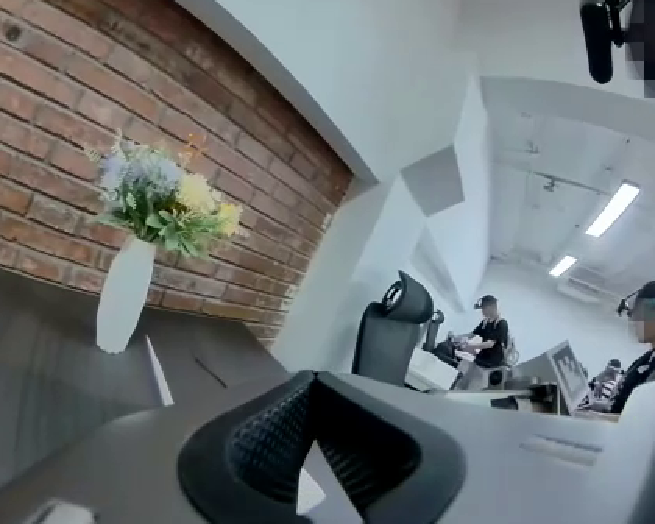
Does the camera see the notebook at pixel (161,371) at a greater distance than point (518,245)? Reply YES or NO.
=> NO
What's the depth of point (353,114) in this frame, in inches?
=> Depth: 24.8 inches.
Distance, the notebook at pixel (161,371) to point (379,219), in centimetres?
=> I'd say 76.1 centimetres.
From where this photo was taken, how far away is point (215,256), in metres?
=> It's 0.618 metres away.
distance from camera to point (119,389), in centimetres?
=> About 25.0 centimetres.
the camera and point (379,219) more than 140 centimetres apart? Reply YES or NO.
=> NO
